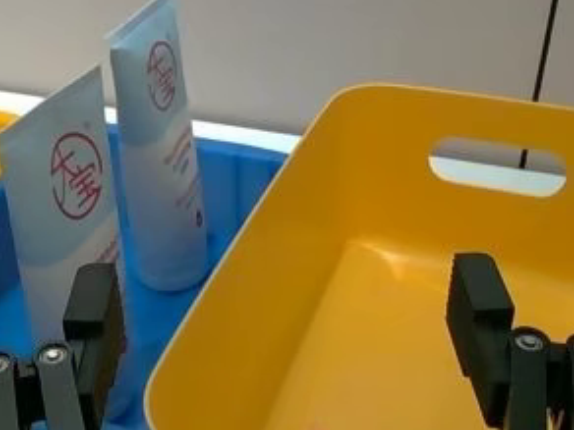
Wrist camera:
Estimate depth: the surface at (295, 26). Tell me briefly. The camera is 60.9 centimeters from the surface at (295, 26).
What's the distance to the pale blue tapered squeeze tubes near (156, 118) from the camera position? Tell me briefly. The camera is 39.7 centimeters from the pale blue tapered squeeze tubes near (156, 118).
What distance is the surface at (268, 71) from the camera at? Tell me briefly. It's about 63.6 centimeters away.
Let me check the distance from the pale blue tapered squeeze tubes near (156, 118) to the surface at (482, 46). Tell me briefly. Approximately 29.1 centimeters.
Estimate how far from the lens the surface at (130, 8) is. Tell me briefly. Looks like 64.0 centimeters.
